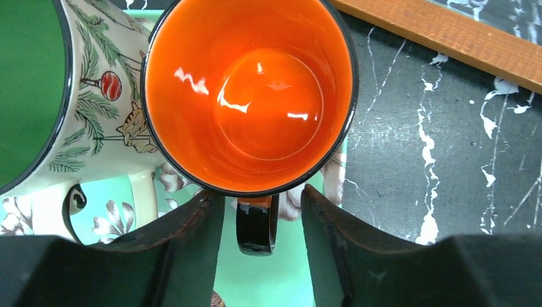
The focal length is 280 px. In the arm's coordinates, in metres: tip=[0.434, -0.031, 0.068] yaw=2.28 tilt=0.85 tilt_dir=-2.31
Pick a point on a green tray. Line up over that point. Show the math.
Green tray: pixel (275, 275)
Spot straight below the gripper: (261, 189)
Gap right in the image ≈ 0.002 m
Gap up in the image ≈ -0.069 m
Image right, in the arm's axes = (cos(yaw), sin(yaw)) = (cos(2.28), sin(2.28)) = (-0.651, 0.759)
Image up, in the arm's axes = (-sin(yaw), cos(yaw)) = (-0.759, -0.651)
Move = gap right · image right + gap up · image up = 0.002 · (-0.651, 0.759) + (-0.069) · (-0.759, -0.651) = (0.051, 0.046) m
Goal = tip + move = (0.434, -0.031) + (0.051, 0.046) = (0.485, 0.015) m
Distance to move = √(0.051² + 0.046²) = 0.069 m
Lined up before moving (within 0.02 m)? 0.069 ≥ 0.02, so no
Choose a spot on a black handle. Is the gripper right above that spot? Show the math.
Black handle: pixel (256, 229)
Spot straight below the gripper: (261, 189)
Gap right in the image ≈ 0.002 m
Gap up in the image ≈ -0.014 m
Image right, in the arm's axes = (cos(yaw), sin(yaw)) = (cos(2.28), sin(2.28)) = (-0.651, 0.759)
Image up, in the arm's axes = (-sin(yaw), cos(yaw)) = (-0.759, -0.651)
Move = gap right · image right + gap up · image up = 0.002 · (-0.651, 0.759) + (-0.014) · (-0.759, -0.651) = (0.009, 0.011) m
Goal = tip + move = (0.434, -0.031) + (0.009, 0.011) = (0.443, -0.020) m
Distance to move = √(0.009² + 0.011²) = 0.014 m
Lined up (within 0.02 m)? 0.014 < 0.02, so yes
